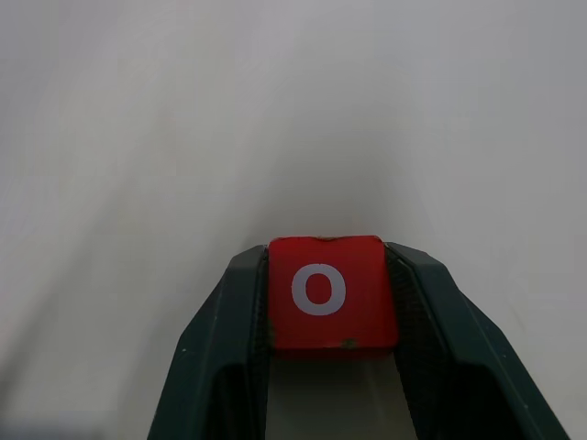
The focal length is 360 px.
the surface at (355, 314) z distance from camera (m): 0.08
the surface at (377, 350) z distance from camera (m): 0.08
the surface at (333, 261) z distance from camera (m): 0.09
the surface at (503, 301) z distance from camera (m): 0.09
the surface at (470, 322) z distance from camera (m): 0.06
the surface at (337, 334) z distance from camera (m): 0.08
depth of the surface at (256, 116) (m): 0.13
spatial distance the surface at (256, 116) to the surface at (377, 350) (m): 0.09
